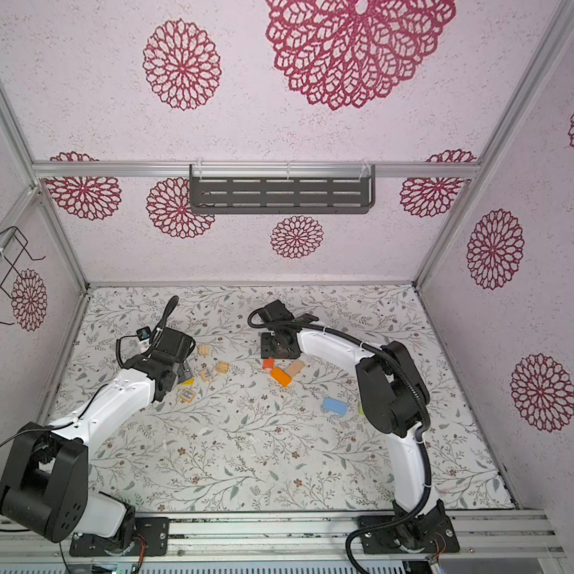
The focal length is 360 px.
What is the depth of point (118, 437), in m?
0.899
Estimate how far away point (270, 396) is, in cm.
97.1
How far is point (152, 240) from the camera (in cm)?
114.8
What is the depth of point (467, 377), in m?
1.054
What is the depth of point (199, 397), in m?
0.969
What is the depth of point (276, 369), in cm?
102.4
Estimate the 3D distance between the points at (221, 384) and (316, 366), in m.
0.283
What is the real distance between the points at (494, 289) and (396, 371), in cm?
55.0
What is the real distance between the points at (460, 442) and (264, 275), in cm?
75.6
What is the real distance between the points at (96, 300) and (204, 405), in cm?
54.3
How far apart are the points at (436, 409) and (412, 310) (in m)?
0.352
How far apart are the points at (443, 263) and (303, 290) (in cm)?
45.9
